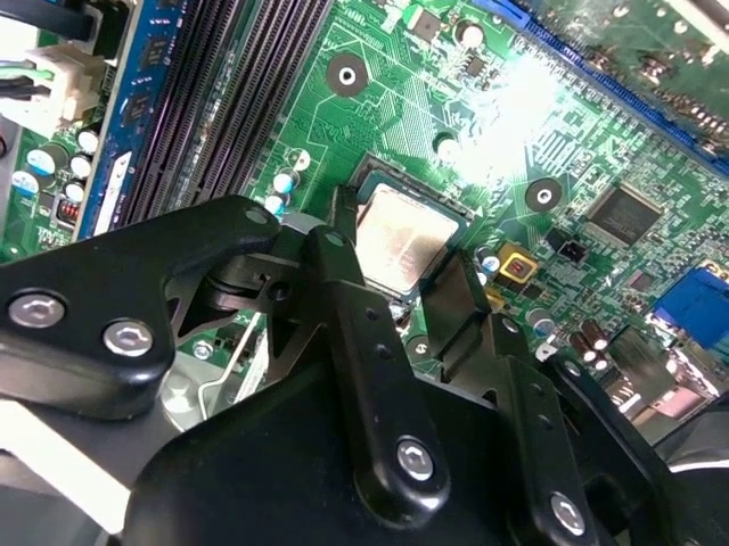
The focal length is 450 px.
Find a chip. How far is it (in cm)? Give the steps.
Location: (623, 215)
Opposite edges: (609, 236), (639, 195)
Apparent span = √((639 - 609)² + (236 - 195)²) = 51 px
True span ≈ 1.7 cm
Distance from the camera = focal length × true span / apparent span = 450 × 1.7 / 51 = 15.0 cm
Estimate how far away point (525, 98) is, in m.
0.136
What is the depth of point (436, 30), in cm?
12.6
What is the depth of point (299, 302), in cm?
10.9
